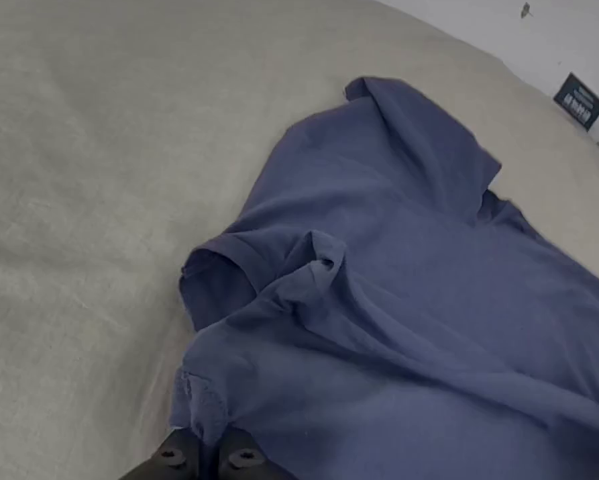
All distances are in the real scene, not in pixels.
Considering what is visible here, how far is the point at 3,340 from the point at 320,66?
39.1 cm

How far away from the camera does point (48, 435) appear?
12.6cm

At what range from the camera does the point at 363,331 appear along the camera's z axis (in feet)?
0.68

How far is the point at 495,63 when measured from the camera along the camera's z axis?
0.85 m

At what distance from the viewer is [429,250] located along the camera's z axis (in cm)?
28.1

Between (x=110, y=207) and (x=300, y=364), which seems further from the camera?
(x=110, y=207)

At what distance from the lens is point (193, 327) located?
0.18 m

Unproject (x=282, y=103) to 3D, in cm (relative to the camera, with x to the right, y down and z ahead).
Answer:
(-1.2, -12.1, 32.6)

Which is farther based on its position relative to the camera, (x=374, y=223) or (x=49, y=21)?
(x=49, y=21)

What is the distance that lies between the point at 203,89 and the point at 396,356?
25.2 cm

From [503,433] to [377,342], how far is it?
0.12m

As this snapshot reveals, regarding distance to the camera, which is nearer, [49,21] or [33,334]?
[33,334]

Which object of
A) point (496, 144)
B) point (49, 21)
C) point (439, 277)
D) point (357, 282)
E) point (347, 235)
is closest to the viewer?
point (357, 282)

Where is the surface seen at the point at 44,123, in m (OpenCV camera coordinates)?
(-0.176, -0.088, 0.220)

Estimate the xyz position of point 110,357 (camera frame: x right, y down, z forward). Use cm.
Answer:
(-8.8, 5.6, 15.8)

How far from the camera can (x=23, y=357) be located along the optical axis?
0.456ft

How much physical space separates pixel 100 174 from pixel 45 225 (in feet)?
0.17

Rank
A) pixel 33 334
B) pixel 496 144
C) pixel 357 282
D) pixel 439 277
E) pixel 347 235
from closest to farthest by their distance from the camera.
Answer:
1. pixel 33 334
2. pixel 357 282
3. pixel 347 235
4. pixel 439 277
5. pixel 496 144

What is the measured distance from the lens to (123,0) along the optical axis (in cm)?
37.0

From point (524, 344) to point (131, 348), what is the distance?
0.949ft

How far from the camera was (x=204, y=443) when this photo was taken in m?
0.09

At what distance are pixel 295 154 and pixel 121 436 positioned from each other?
0.22m

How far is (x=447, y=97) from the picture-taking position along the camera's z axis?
502 mm
